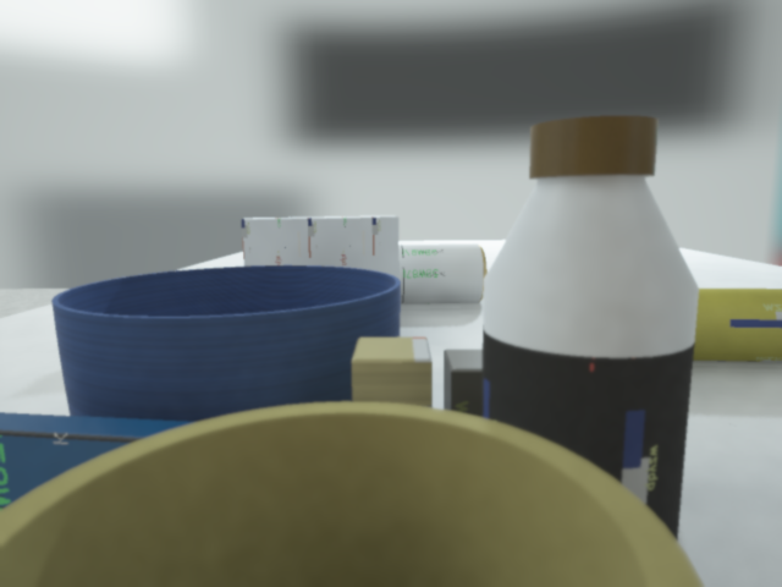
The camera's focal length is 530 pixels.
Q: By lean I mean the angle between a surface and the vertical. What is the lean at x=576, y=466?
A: 90 degrees
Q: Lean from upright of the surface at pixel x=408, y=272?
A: 11 degrees
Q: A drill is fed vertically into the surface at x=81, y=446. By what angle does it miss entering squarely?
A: 90 degrees
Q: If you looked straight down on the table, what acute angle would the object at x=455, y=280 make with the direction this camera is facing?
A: 88 degrees
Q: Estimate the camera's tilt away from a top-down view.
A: 80 degrees
